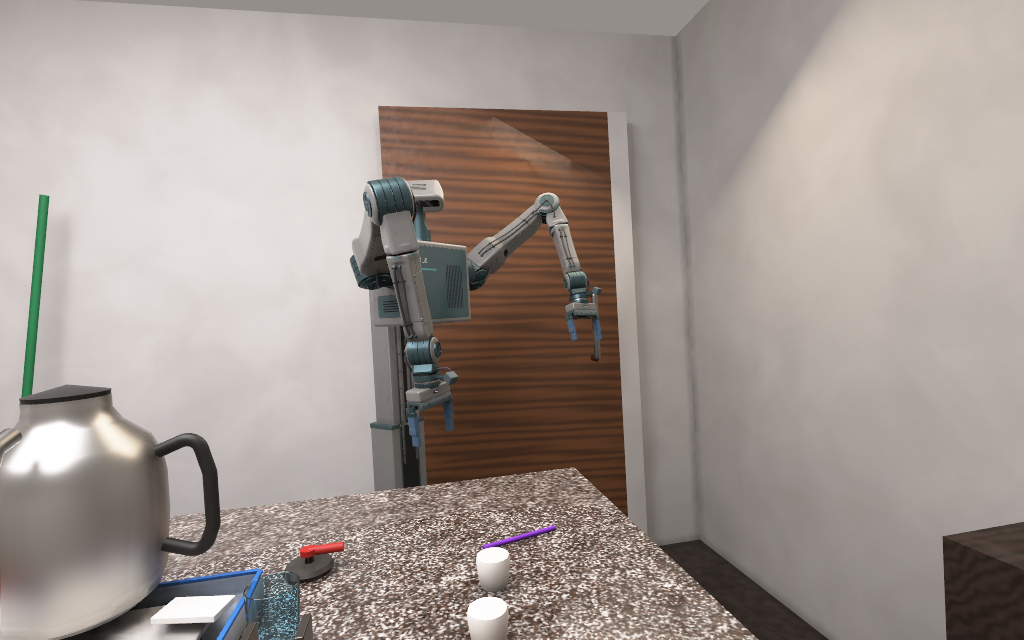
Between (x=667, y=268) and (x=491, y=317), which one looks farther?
(x=667, y=268)

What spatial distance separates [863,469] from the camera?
166.6cm

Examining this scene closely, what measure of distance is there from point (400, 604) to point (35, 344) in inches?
82.55

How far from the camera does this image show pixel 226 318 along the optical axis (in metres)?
2.213

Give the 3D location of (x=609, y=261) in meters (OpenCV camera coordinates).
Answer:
(0.485, -0.291, 2.464)

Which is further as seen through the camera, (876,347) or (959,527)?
(876,347)

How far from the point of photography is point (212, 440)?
2205 mm

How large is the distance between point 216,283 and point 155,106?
800 millimetres

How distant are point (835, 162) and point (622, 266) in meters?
0.993

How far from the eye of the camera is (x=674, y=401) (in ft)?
8.691

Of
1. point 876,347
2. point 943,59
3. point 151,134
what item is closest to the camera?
point 943,59

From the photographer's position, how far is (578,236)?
7.974 ft

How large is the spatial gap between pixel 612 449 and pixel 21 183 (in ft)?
9.321

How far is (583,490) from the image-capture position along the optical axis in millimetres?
1199

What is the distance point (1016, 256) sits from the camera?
121.3 cm

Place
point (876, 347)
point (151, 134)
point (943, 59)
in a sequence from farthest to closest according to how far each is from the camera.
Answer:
point (151, 134), point (876, 347), point (943, 59)

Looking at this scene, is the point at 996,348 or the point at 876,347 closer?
the point at 996,348

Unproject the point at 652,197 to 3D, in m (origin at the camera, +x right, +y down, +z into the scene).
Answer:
(0.741, -0.646, 2.615)

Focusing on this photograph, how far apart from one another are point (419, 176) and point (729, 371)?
1.713 m

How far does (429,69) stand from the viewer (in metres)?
2.380

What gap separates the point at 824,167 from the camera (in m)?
1.750

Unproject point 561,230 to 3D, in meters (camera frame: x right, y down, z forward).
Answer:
(0.187, -0.338, 1.871)

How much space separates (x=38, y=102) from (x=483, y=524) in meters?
2.548
